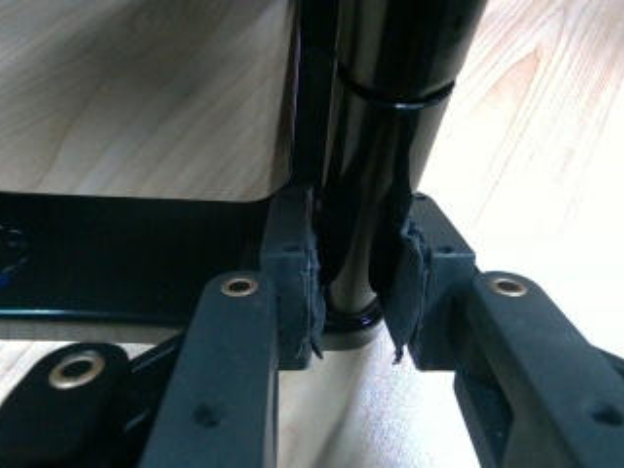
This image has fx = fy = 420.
From the look of it, the point at (539,135) is 16 centimeters from the camera.
Of the point at (215,88) and the point at (71,238), the one in front from the camera's view is the point at (71,238).
The depth of the point at (377,305) is 10 centimeters.
The distance of the point at (215,88) from the point at (539,135) is about 13 centimeters.
Between the point at (554,197) and the point at (71,246), the greater distance from the camera belongs to the point at (554,197).
